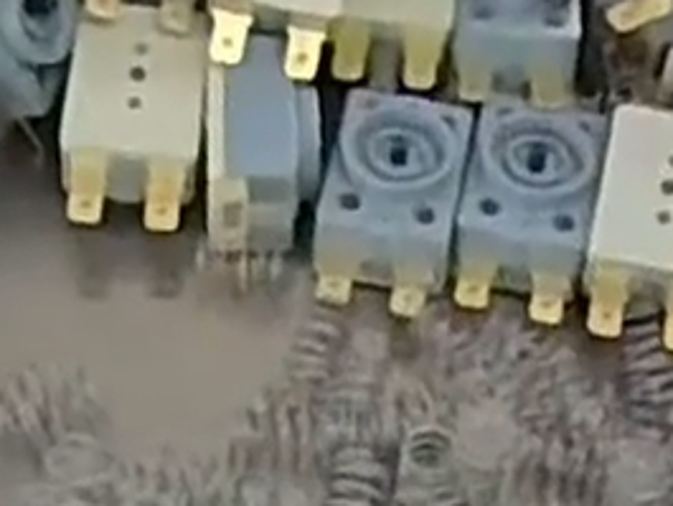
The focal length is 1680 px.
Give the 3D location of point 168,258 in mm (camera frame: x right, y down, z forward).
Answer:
(-35, 1, 349)

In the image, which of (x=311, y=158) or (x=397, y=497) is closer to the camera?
(x=397, y=497)

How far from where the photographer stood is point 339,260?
0.331 meters

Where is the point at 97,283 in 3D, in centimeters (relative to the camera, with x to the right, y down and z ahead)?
(-5.0, 0.6, 35.3)

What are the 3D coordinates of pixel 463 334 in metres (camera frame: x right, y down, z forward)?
(0.025, 0.016, 0.323)

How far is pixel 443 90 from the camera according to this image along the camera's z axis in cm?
34.8

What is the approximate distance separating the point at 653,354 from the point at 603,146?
0.043 metres

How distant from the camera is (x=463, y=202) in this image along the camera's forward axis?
0.329 m

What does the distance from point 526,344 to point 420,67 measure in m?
0.067

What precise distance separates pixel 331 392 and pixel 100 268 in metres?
0.068

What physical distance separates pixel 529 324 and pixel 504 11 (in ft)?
0.229

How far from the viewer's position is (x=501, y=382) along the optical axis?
0.317 metres

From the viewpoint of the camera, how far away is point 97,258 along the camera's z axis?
356 millimetres

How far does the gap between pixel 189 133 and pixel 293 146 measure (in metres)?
0.023

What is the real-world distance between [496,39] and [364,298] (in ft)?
0.208

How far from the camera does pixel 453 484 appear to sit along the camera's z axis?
11.87 inches

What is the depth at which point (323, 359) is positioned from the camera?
1.039 ft

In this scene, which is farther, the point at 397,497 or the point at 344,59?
the point at 344,59

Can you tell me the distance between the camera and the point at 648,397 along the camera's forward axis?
316 millimetres

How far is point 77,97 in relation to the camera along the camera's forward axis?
0.334 m

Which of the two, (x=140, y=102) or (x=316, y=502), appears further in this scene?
(x=140, y=102)
